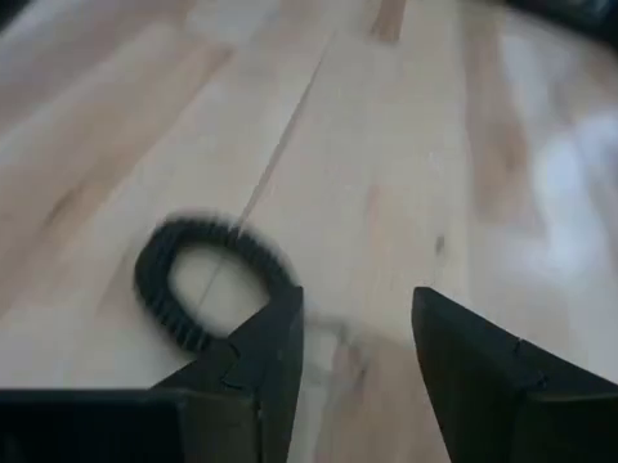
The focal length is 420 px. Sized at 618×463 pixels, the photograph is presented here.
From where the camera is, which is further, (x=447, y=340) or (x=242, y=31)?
(x=242, y=31)

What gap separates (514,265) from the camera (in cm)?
17.9

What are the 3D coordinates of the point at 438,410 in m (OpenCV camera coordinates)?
(0.028, 0.039, 0.088)

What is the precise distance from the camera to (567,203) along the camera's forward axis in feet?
0.734

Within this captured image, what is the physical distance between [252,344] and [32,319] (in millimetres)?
77

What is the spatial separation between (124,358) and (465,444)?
0.288ft

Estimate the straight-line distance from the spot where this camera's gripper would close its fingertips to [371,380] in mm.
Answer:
32

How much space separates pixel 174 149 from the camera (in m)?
0.172

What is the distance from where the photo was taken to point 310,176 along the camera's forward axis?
0.597 ft

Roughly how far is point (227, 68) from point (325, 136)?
6.7cm

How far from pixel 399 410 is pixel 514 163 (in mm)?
172

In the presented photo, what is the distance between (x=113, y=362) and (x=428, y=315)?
83 mm

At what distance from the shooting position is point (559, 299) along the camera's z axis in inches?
6.78

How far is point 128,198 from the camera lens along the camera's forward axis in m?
0.149

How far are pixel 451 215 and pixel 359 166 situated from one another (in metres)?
0.048

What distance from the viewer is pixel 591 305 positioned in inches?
6.87

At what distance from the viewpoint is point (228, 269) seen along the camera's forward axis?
0.461 ft

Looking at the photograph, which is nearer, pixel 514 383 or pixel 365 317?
pixel 514 383

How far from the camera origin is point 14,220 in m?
0.132

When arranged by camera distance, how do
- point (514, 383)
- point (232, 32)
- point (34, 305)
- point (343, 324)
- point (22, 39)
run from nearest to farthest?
point (514, 383) → point (34, 305) → point (343, 324) → point (22, 39) → point (232, 32)

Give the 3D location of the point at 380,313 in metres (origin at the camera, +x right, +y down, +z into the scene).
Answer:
(0.025, 0.029, 0.145)

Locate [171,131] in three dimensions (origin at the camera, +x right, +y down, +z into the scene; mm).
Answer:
(-58, -42, 178)

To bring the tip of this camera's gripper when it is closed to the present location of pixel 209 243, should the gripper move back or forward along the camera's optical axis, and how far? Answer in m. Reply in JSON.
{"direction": "forward", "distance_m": 0.034}

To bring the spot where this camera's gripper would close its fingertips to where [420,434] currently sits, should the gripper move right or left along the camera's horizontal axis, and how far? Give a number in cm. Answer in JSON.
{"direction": "right", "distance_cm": 1.9}

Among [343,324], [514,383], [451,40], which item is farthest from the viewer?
[451,40]

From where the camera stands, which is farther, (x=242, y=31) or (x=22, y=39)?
(x=242, y=31)

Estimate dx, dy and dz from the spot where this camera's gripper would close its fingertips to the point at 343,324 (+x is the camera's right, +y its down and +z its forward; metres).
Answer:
(-0.003, 0.011, 0.029)
